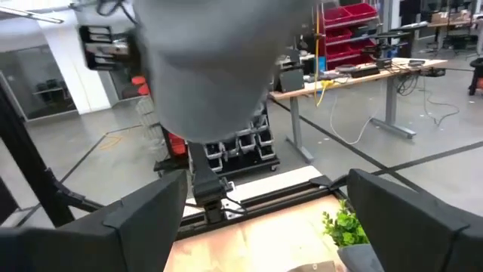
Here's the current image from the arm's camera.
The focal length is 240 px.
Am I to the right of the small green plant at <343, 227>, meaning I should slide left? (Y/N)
N.

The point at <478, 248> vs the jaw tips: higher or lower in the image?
Lower.

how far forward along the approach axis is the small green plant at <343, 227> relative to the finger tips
10.2 inches.

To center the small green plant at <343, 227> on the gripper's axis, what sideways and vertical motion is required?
Right 6.9 inches; down 10.0 inches.

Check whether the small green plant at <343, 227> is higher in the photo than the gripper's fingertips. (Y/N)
N.

